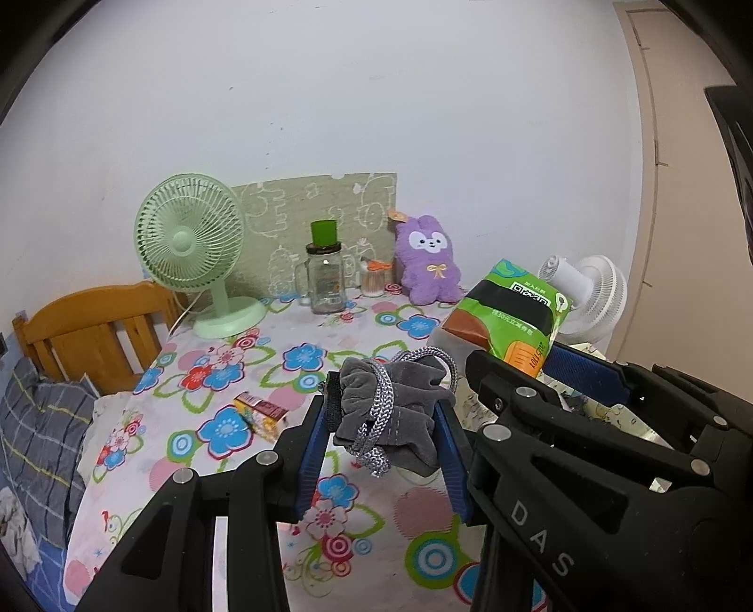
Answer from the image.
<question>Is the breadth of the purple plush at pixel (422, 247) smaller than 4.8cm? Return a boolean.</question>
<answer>false</answer>
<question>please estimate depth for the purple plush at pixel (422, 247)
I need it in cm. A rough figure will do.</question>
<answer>about 61cm</answer>
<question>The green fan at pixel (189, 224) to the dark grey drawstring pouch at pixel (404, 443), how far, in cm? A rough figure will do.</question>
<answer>about 46cm</answer>
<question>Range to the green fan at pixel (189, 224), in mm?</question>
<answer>about 369mm</answer>
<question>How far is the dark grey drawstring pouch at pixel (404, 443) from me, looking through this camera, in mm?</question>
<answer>about 102mm</answer>
